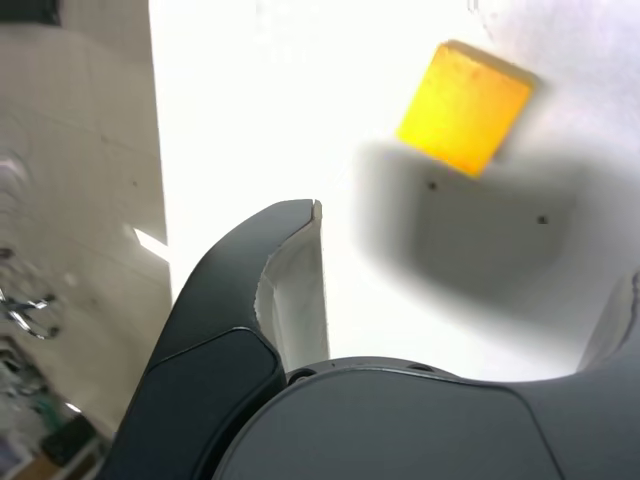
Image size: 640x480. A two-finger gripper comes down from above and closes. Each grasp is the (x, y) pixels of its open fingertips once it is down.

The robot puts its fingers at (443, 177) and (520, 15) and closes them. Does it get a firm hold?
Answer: Yes

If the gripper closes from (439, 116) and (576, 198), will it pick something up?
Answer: No

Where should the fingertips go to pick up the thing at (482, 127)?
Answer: [[407, 73], [531, 131]]

